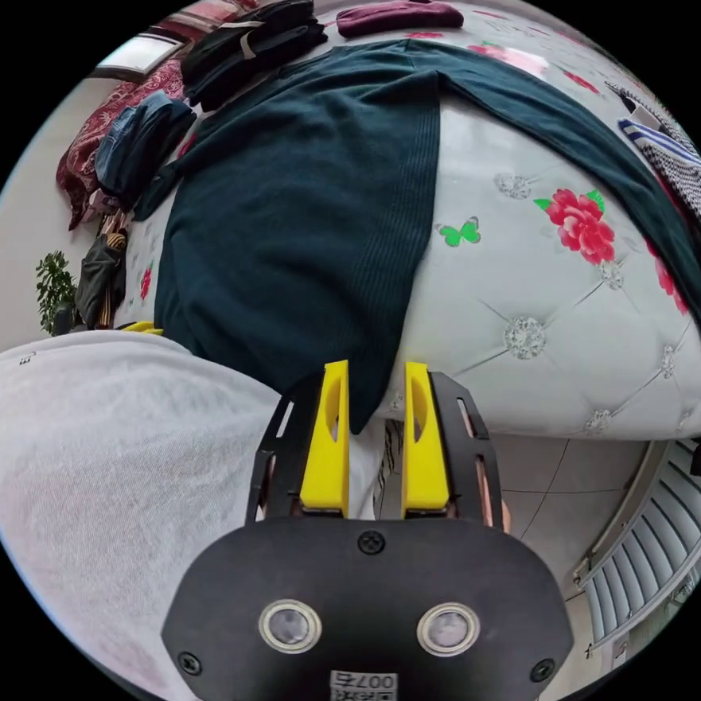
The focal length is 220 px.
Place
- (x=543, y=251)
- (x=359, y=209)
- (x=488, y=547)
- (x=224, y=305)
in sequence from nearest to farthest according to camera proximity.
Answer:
(x=488, y=547), (x=543, y=251), (x=359, y=209), (x=224, y=305)

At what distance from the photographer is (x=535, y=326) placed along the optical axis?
5.37 inches

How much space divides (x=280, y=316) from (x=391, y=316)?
108mm

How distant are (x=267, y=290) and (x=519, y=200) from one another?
0.843ft

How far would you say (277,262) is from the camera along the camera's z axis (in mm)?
215

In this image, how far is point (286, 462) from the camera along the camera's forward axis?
6.7cm

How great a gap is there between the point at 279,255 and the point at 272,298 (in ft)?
0.148

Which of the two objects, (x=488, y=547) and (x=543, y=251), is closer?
(x=488, y=547)

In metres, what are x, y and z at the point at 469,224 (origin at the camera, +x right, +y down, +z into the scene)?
(0.098, -0.107, 0.155)

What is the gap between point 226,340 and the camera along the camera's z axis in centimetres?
24.4

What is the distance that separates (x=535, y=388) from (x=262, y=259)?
0.285 meters

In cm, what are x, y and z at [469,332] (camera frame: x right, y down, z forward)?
(9.1, -1.5, 15.7)

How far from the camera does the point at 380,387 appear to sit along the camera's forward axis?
18.3 cm

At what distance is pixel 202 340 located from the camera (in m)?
0.259

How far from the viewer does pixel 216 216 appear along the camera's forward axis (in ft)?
0.857

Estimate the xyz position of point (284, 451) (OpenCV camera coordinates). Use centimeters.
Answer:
(-2.3, 3.5, 7.1)

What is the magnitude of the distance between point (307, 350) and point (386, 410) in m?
0.090

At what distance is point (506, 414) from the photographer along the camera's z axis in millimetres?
155

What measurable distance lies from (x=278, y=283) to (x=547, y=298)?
0.792 feet

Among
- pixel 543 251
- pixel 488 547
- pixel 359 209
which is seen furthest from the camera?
pixel 359 209

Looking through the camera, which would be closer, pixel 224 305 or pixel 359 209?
pixel 359 209

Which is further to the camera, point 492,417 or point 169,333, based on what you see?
point 169,333

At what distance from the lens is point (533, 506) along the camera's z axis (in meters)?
0.774
